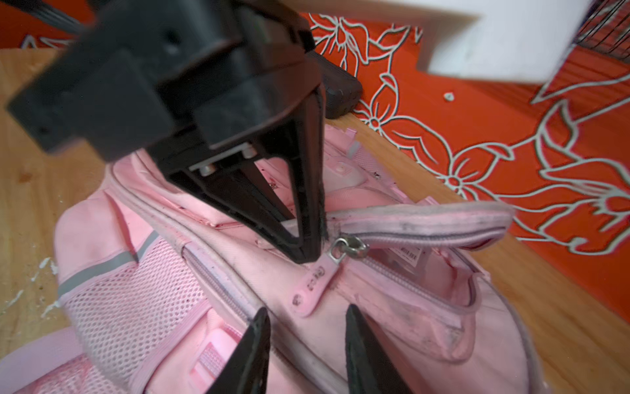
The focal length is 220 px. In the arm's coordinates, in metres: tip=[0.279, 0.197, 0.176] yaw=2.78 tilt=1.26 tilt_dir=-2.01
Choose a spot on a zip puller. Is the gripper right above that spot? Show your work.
Zip puller: at (311, 286)
Spot straight below the gripper: (302, 319)
Offset right in the picture ≈ 0.003 m
Offset up in the picture ≈ 0.012 m
Picture right, in the arm's axes = (cos(yaw), sin(yaw)) = (cos(2.78), sin(2.78)) = (-0.935, 0.354)
Picture up, in the arm's axes = (-sin(yaw), cos(yaw)) = (-0.354, -0.935)
Move = offset right × picture right + offset up × picture up = 0.003 × (-0.935, 0.354) + 0.012 × (-0.354, -0.935) = (-0.007, -0.010) m
New position = tip + move = (0.279, 0.197) + (-0.007, -0.010) = (0.272, 0.187) m
Length of the move = √((-0.007)² + (-0.010)²) = 0.012 m
Lined up (within 0.02 m)? 0.012 < 0.02, so yes
